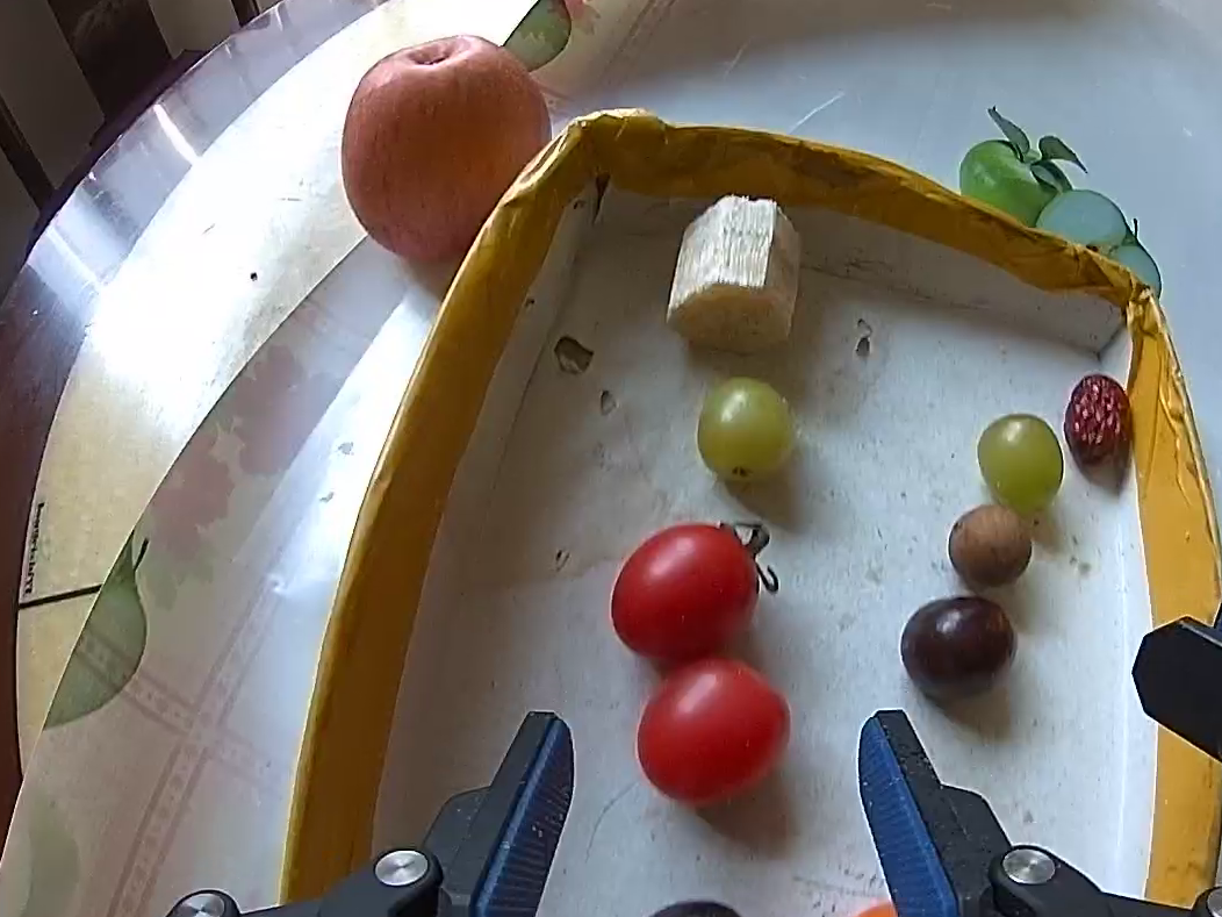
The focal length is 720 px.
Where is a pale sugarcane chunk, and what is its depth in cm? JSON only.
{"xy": [739, 256], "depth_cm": 17.1}
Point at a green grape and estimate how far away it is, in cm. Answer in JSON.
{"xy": [1023, 466], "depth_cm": 17.6}
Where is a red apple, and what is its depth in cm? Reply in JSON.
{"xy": [448, 120], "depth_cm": 16.4}
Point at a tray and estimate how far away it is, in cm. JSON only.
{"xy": [526, 466], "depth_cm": 17.8}
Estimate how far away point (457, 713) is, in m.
0.156
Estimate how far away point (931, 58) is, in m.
0.240
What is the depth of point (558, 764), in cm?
10.7
